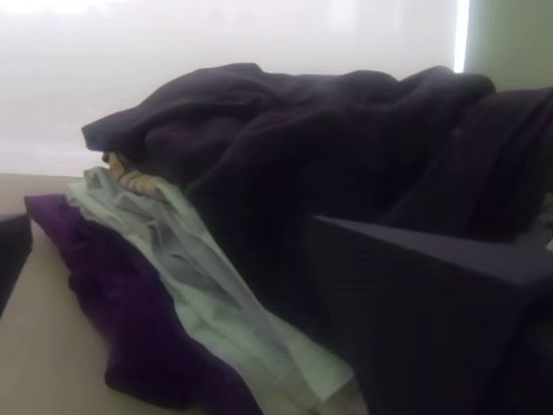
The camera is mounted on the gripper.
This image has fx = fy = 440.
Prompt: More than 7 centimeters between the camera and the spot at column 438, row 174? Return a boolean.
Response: true

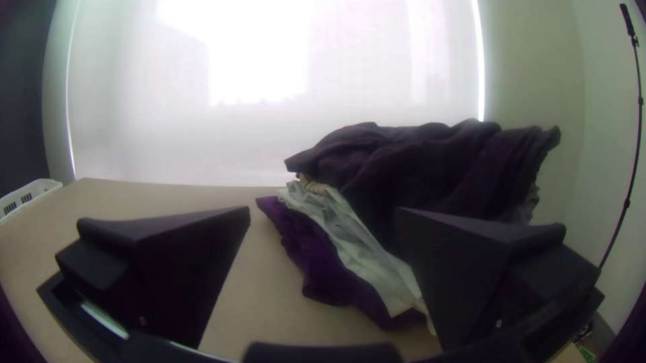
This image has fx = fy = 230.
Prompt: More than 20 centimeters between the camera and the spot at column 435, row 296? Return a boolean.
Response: false

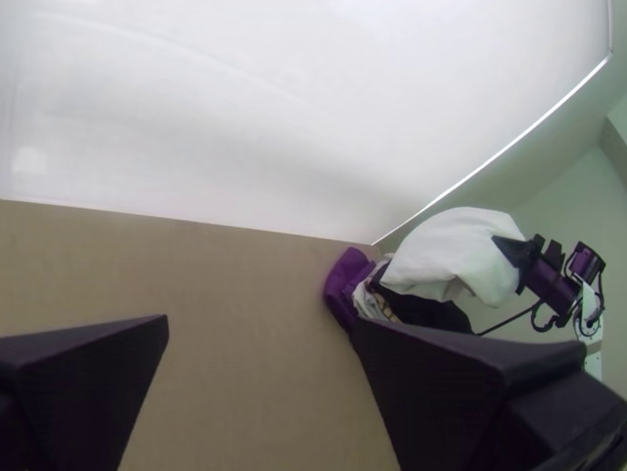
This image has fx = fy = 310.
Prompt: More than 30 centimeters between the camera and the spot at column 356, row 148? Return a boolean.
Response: true

